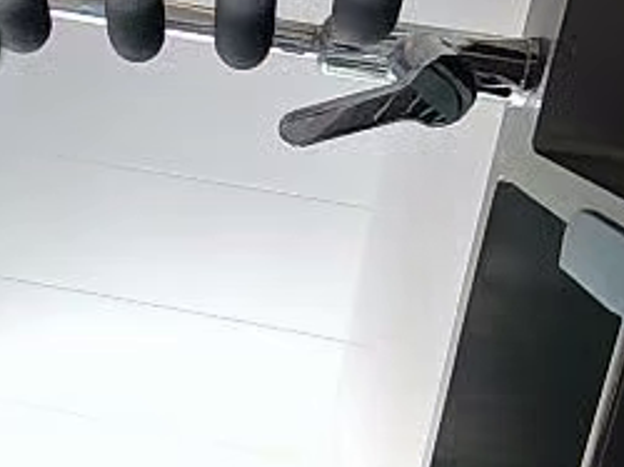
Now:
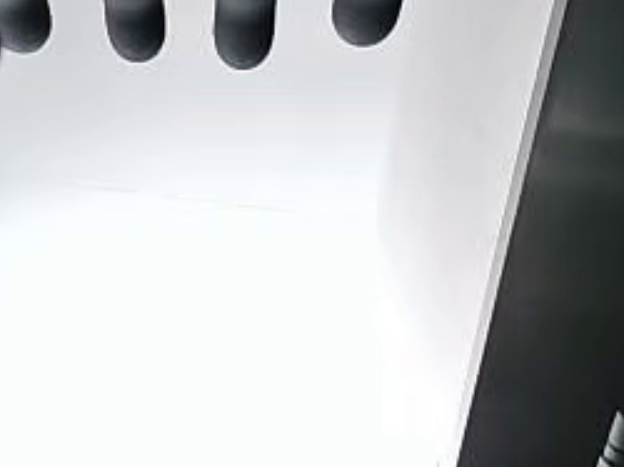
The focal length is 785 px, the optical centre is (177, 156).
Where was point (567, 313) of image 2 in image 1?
[494, 461]
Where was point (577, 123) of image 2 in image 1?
[501, 302]
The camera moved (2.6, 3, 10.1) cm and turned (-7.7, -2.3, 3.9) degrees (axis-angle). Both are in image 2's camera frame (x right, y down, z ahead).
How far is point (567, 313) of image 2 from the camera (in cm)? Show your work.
Same point in image 1: (494, 461)
Lens distortion: small
Without the rotation = (494, 461) rotated by (7.7, 2.3, -3.9) degrees = (534, 327)
Parallax in x = 534 − 567 = -33 px
Pixels from centre = 534 − 177 = 357 px
Depth = (focal length × move right − pixels from centre × move ahead) ÷ parallax = (785 × 2.6 − 357 × 10.1) ÷ (-33) = (2041 − 3605.7) ÷ (-33) = -1564.7 ÷ (-33) = 47.4 cm
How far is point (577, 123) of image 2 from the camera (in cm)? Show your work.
Same point in image 1: (501, 302)
Lens distortion: small
Without the rotation = (501, 302) rotated by (7.7, 2.3, -3.9) degrees = (539, 173)
Parallax in y = 173 − 123 = 50 px
Pixels from centre = 173 − 156 = 17 px
Depth = (focal length × move down − pixels from centre × move ahead) ÷ parallax = (785 × 3 − 17 × 10.1) ÷ 50 = (2355 − 171.7) ÷ 50 = 2183.3 ÷ 50 = 43.7 cm
